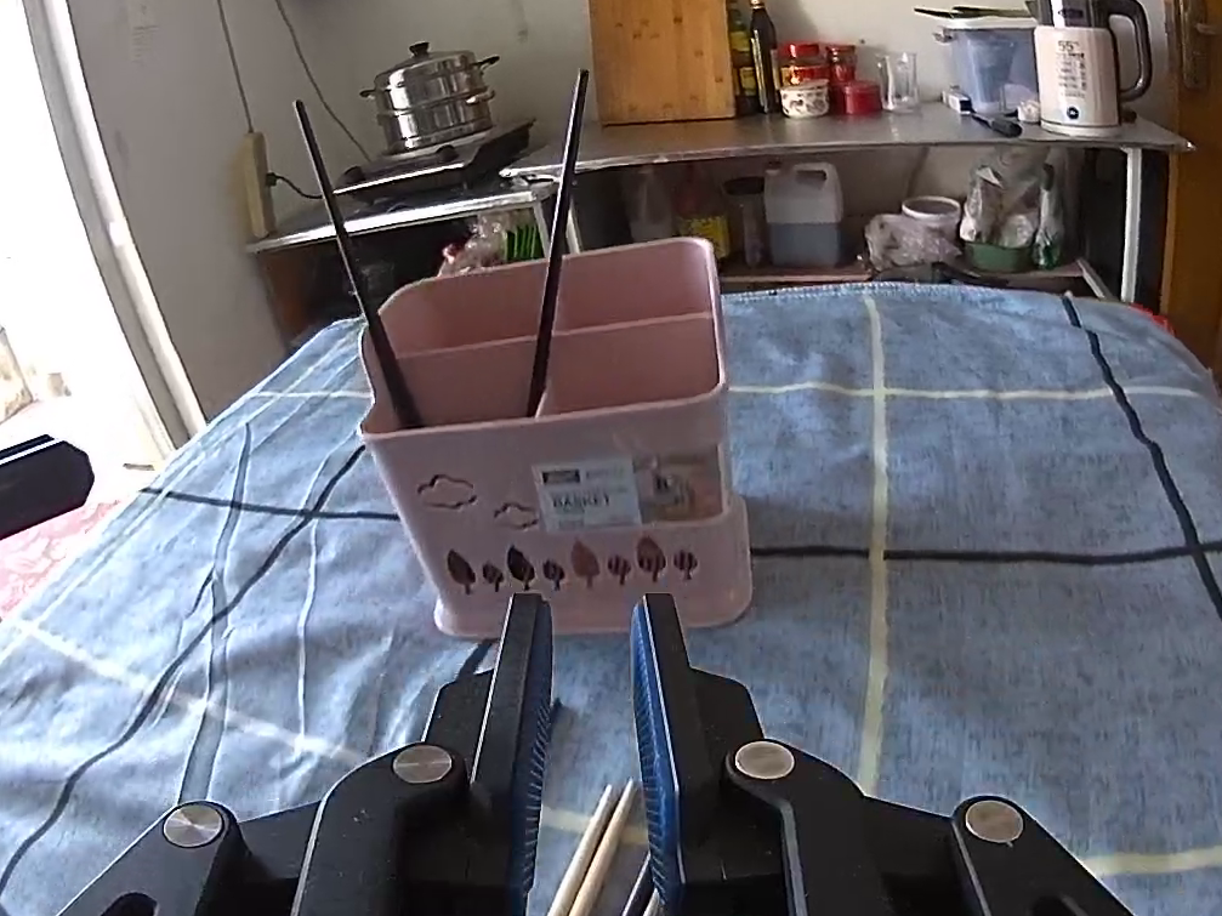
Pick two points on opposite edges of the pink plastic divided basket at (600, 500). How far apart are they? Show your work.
Physical span ≈ 13.6 cm
Opposite edges: (380, 469), (726, 428)
Apparent span = √((726 - 380)² + (469 - 428)²) = 348 px
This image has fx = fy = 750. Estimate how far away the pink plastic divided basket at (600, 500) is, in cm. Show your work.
Depth = focal length · physical span / apparent span = 750 · 13.6 / 348 = 29.3 cm
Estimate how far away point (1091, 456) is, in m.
0.329
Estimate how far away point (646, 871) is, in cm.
21.2
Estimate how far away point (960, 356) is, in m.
0.458
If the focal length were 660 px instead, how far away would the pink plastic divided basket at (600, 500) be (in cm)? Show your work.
Depth = focal length · physical span / apparent span = 660 · 13.6 / 348 = 25.8 cm
